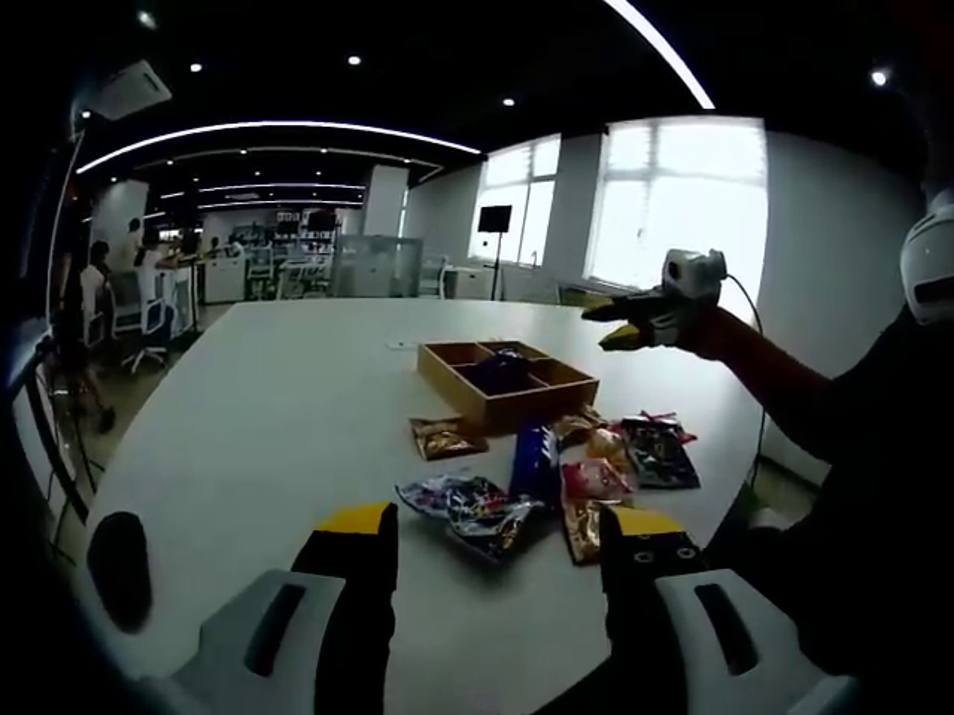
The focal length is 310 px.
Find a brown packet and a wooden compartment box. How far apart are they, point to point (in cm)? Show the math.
Brown packet: pixel (449, 438), depth: about 31.7 cm
Wooden compartment box: pixel (558, 388), depth: about 40.1 cm
Offset in the image plane: about 13.7 cm
Depth offset = 40.1 - 31.7 = 8.4 cm
Distance = sqrt(offset in the image plane^2 + depth offset^2) = sqrt(13.7^2 + 8.4^2) = 16.1 cm
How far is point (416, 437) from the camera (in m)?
0.31
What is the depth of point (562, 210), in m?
3.11
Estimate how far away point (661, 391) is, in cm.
58.0
